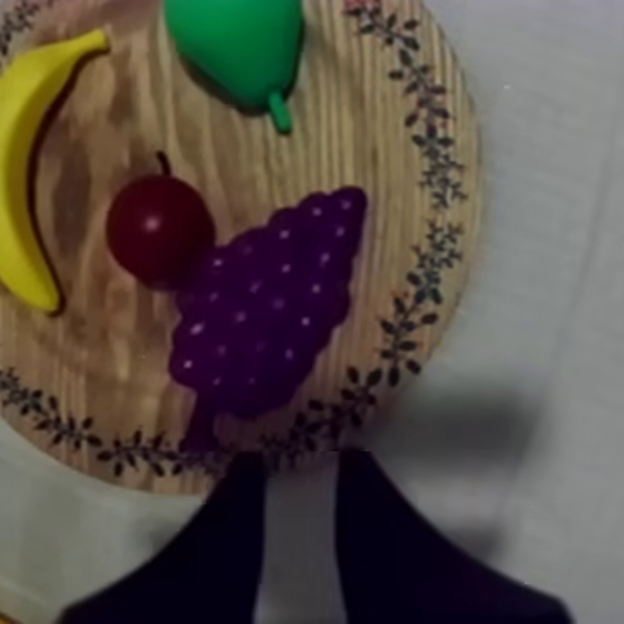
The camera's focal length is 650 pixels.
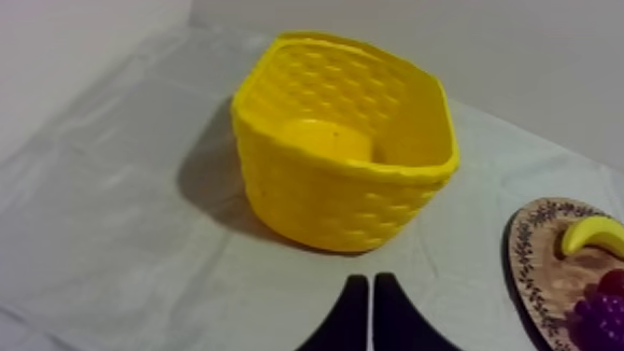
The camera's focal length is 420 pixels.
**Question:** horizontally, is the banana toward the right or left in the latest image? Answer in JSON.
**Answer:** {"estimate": "right"}

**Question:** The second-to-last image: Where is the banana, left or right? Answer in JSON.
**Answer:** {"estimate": "left"}

